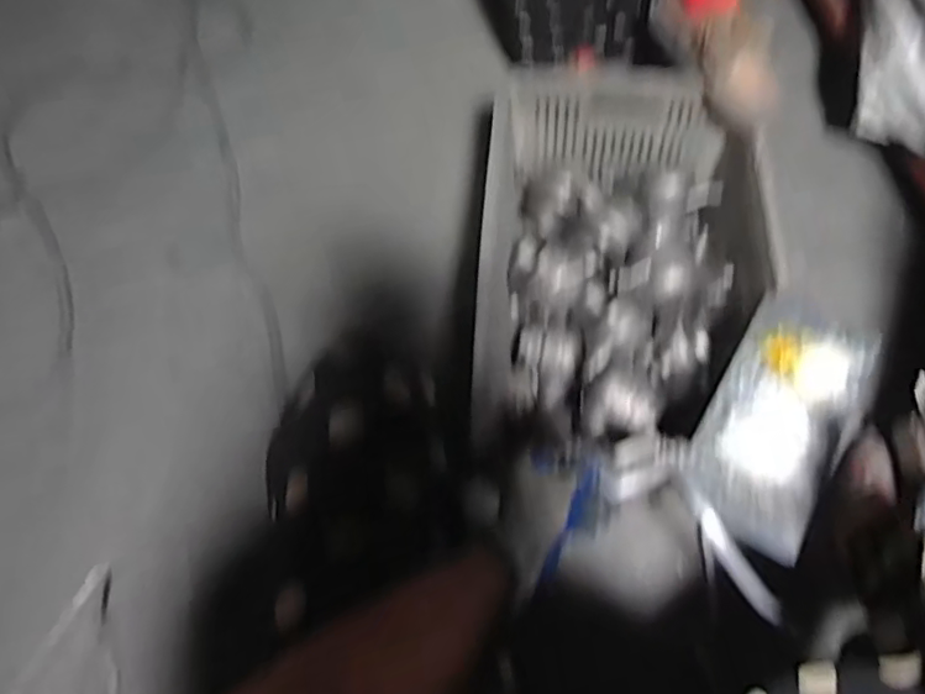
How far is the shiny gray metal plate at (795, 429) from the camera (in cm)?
66.9
